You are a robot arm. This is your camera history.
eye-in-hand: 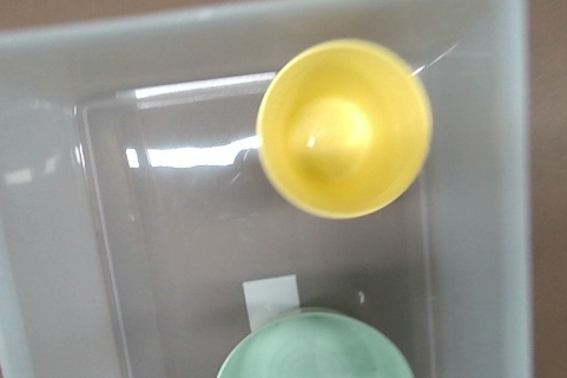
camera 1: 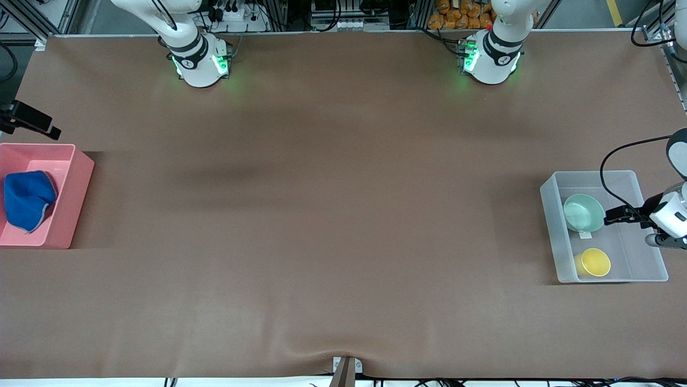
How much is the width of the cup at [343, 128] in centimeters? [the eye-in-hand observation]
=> 7.8 cm.
